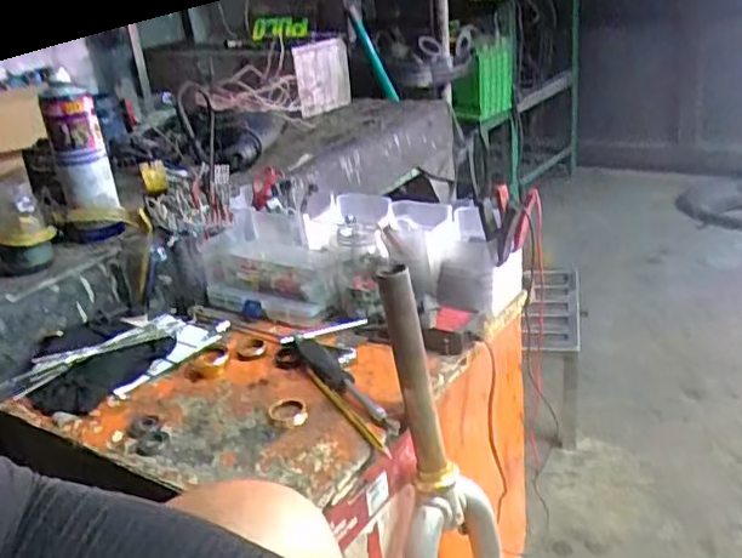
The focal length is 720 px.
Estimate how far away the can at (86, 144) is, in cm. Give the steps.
Opposite edges: (60, 67), (98, 240)
Actual size ≈ 22.5 cm
Apparent size = √((98 - 60)² + (240 - 67)²) = 177 px
Depth = focal length · actual size / apparent size = 720 · 22.5 / 177 = 91.5 cm
